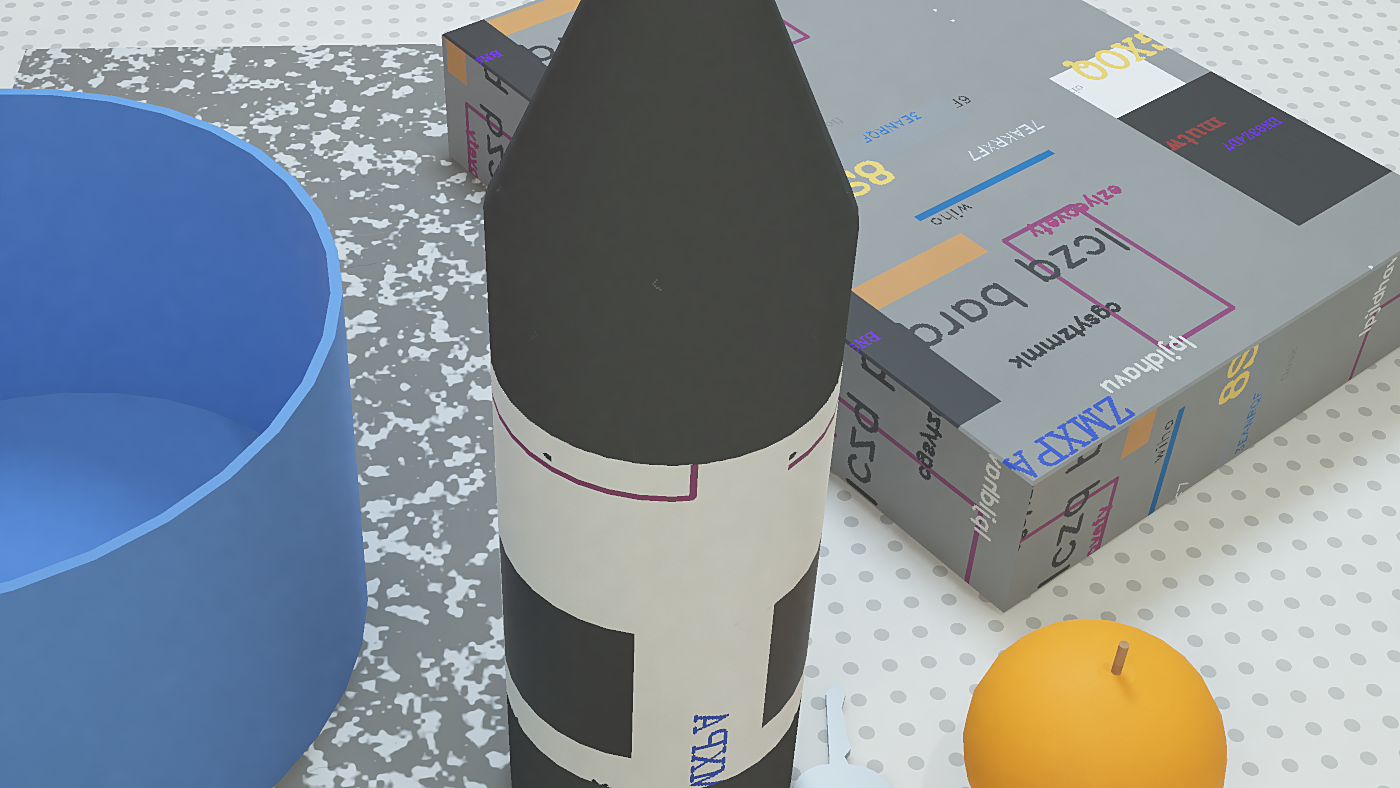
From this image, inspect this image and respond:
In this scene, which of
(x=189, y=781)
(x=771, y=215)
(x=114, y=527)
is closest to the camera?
(x=771, y=215)

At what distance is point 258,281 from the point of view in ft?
1.738

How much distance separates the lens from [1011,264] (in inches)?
22.61

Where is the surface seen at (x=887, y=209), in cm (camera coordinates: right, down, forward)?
(6.1, -6.0, 59.3)

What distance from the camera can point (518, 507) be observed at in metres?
0.395

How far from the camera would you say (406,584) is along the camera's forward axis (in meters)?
0.537

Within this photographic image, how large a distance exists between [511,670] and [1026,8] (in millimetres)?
371

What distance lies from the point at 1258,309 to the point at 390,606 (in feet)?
0.916

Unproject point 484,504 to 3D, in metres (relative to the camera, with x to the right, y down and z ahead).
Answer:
(-0.067, 0.034, 0.563)

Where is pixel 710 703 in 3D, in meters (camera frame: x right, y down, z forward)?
(0.002, 0.071, 0.418)

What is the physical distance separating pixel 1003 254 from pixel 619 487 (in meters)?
0.245

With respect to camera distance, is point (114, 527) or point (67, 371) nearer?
point (114, 527)

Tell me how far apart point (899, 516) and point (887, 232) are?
93 millimetres

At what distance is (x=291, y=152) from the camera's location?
698 mm

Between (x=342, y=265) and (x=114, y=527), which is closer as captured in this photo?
(x=114, y=527)

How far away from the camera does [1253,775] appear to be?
1.636 feet

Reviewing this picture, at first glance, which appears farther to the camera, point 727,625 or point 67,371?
point 67,371

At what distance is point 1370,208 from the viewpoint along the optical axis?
1.984ft

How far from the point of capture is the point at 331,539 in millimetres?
467

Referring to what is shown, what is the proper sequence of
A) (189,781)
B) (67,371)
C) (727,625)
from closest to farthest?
(727,625)
(189,781)
(67,371)

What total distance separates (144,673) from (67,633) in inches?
1.07

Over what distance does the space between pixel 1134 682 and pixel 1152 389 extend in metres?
0.117

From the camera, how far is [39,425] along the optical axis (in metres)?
0.575
